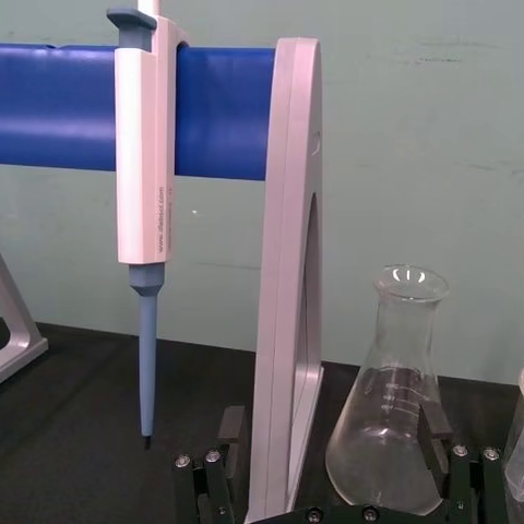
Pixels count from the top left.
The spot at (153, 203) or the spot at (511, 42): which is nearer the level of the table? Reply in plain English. The spot at (153, 203) is lower.
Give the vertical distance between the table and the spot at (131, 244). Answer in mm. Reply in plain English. Its height is 176mm.
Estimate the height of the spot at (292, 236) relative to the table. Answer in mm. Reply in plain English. It's 176mm up.
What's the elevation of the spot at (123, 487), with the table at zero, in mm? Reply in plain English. Its height is 0mm.
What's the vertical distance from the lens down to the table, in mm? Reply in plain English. It's 250mm up.
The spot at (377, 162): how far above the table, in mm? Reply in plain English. Its height is 150mm.
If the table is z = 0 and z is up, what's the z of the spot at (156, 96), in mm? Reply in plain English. Its height is 242mm.
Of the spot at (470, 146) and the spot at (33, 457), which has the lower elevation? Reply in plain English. The spot at (33, 457) is lower.
